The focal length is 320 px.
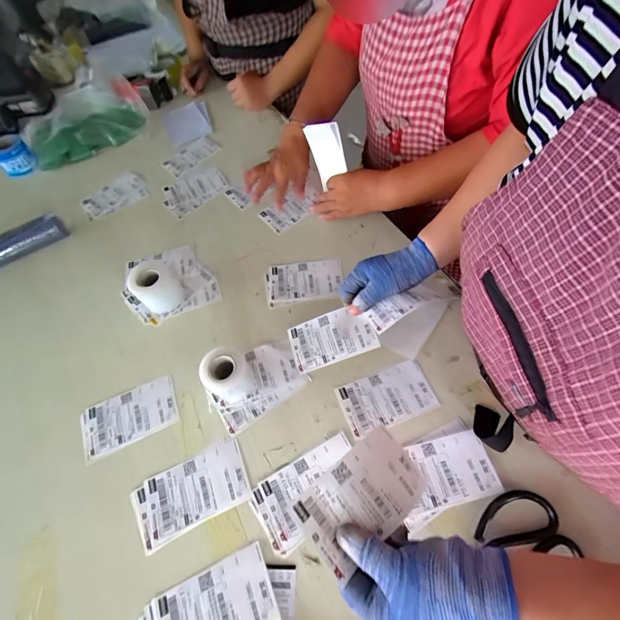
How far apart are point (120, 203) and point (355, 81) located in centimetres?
53.3

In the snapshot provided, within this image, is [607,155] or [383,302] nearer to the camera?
[607,155]

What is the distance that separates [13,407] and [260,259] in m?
0.44

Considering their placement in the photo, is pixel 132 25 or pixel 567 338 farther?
pixel 132 25

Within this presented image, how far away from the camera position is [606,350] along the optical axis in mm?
205

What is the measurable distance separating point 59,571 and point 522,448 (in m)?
0.59

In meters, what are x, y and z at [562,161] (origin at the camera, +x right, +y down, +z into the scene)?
(0.171, -0.101, 0.217)

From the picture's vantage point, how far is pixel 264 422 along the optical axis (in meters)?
0.45

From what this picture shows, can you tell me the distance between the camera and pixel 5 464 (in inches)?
16.92

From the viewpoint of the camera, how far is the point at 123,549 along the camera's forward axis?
1.265 ft

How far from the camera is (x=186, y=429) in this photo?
1.482 feet

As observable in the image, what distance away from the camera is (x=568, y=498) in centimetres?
38.2

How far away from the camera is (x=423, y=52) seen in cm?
44.4

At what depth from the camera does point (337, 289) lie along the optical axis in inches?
21.41

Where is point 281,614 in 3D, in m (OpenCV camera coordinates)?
(-0.031, 0.331, 0.349)

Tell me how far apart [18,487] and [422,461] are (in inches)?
20.78

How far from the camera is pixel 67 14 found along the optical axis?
73.2 cm

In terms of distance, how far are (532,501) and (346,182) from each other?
516mm

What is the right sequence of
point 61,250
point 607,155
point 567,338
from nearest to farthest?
1. point 607,155
2. point 567,338
3. point 61,250

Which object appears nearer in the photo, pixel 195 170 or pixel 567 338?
pixel 567 338

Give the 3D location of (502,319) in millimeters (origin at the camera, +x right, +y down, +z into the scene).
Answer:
(169, 9, 280)

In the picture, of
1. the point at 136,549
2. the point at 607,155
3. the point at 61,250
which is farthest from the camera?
the point at 61,250

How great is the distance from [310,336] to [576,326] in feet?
1.08
